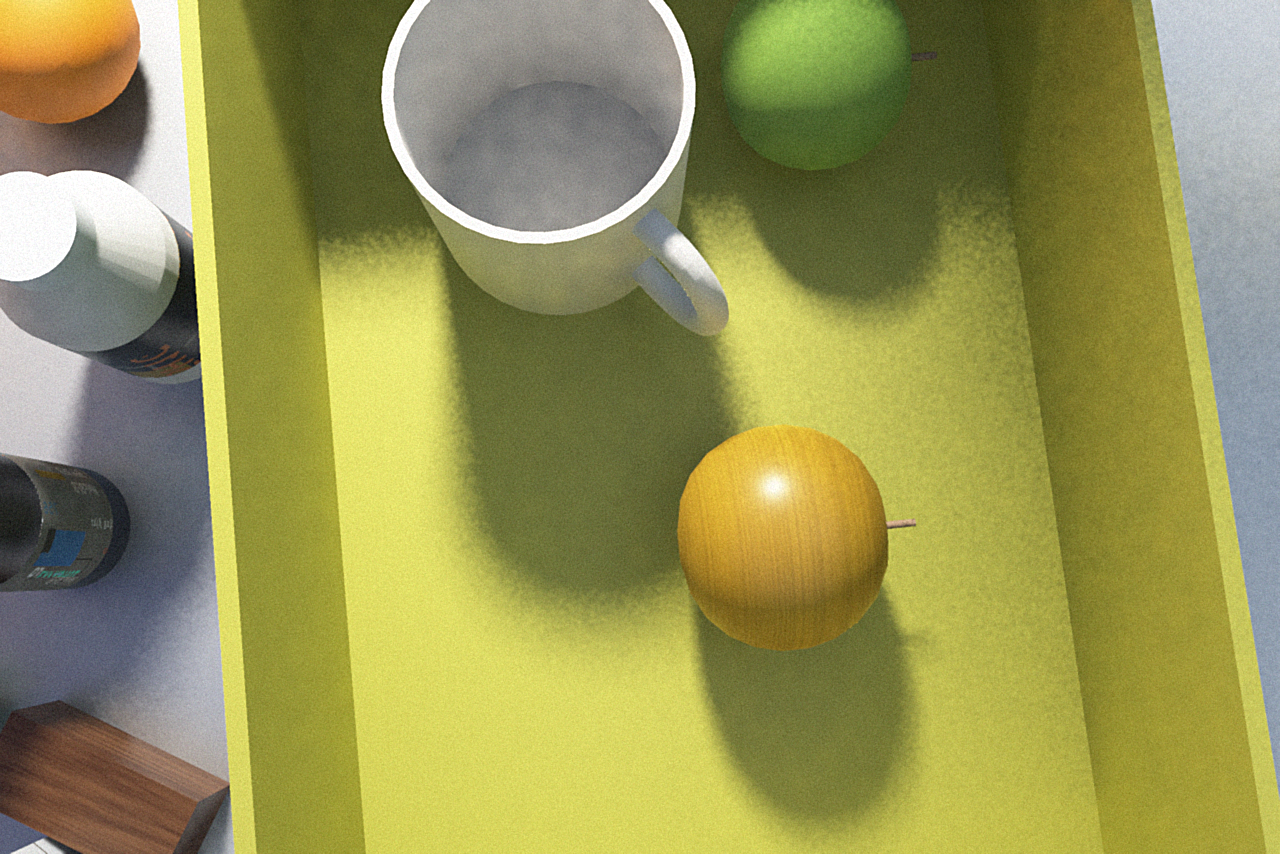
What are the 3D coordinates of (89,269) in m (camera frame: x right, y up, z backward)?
(-0.154, 0.044, -0.347)

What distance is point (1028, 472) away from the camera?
43.6 cm

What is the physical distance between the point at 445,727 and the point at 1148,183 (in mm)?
280

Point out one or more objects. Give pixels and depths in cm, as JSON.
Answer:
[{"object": "bottle", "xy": [100, 273], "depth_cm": 35.0}]

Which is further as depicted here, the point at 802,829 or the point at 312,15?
the point at 312,15

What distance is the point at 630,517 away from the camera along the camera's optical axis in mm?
433

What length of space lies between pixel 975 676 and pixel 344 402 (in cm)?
24.0

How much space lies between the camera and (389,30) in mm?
453

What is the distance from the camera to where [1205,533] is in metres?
0.323

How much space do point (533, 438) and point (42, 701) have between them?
0.192 meters

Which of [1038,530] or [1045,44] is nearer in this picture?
[1045,44]

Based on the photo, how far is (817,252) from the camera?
0.444 m

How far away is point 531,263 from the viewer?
36.7 cm

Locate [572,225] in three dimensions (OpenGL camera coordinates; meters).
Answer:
(-0.024, 0.072, -0.441)

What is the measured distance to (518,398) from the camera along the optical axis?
438 mm

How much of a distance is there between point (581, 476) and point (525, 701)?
8.0 centimetres

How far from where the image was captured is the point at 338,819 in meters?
0.388
